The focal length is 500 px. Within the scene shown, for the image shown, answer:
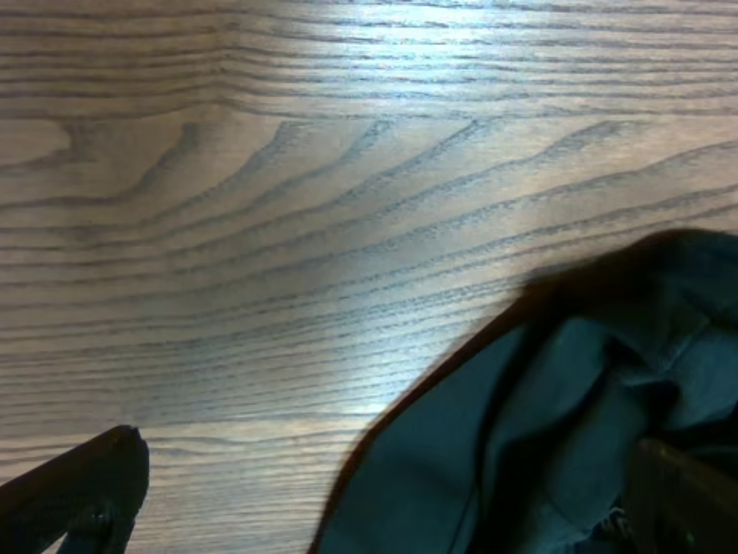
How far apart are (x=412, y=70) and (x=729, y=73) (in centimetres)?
11.6

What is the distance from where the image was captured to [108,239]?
0.175m

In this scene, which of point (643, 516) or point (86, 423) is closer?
point (643, 516)

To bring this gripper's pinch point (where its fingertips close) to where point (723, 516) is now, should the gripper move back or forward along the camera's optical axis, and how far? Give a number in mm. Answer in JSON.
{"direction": "back", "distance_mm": 29}

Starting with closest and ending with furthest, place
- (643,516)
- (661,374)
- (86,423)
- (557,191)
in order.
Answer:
(643,516)
(661,374)
(557,191)
(86,423)

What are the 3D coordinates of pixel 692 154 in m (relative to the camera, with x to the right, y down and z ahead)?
(0.124, -0.047, 0.185)

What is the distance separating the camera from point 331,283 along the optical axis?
191 millimetres

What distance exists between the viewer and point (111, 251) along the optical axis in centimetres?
17.7

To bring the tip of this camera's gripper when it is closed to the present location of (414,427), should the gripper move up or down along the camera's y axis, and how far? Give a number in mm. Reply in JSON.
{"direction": "down", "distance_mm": 32}

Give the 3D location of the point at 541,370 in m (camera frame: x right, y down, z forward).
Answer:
(0.067, 0.036, 0.189)

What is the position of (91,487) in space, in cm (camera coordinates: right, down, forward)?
(-4.4, 3.3, 8.0)

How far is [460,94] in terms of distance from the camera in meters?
0.167

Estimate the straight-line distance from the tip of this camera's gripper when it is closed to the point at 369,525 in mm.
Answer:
155

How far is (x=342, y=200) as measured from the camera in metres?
0.178

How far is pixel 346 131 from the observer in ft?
0.550

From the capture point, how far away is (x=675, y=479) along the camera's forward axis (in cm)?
7.7

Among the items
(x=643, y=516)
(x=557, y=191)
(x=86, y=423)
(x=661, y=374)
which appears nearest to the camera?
(x=643, y=516)

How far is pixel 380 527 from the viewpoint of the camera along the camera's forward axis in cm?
22.7

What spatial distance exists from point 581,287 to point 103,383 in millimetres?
196

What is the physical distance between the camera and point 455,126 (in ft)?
0.561

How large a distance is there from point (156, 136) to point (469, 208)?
110mm

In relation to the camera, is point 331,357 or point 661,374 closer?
point 661,374

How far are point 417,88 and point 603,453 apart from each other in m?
0.152

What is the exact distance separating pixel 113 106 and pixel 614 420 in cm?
20.6

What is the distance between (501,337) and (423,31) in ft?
0.385

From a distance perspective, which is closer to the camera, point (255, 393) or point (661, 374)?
point (661, 374)

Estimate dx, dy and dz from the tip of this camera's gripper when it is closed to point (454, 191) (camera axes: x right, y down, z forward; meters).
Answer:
(0.028, -0.065, 0.086)
